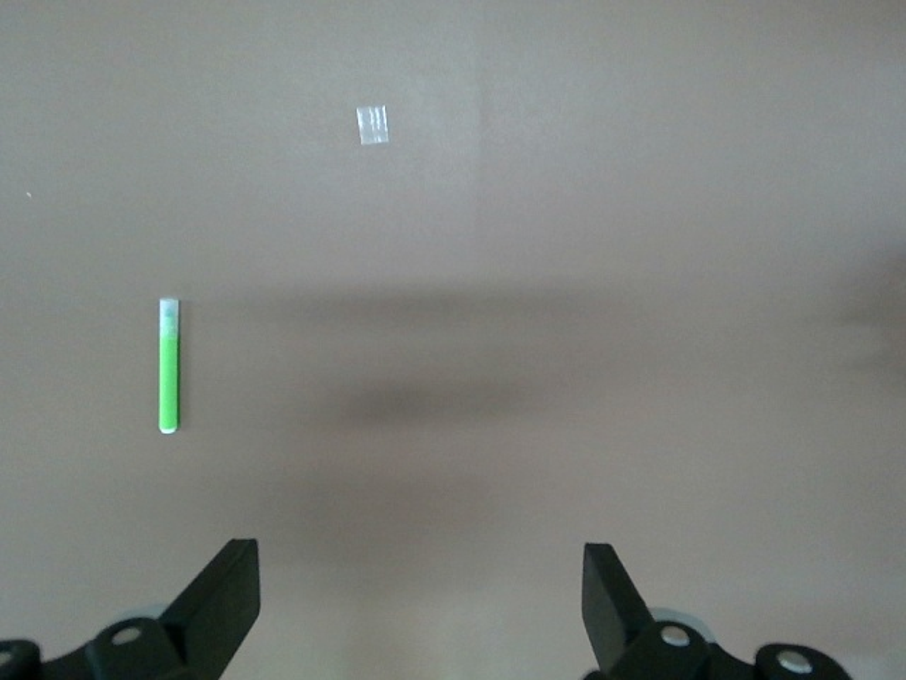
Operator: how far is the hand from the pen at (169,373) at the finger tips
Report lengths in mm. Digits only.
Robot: 446
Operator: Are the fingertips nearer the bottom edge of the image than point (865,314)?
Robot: yes
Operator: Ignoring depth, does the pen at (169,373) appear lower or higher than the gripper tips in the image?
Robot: higher
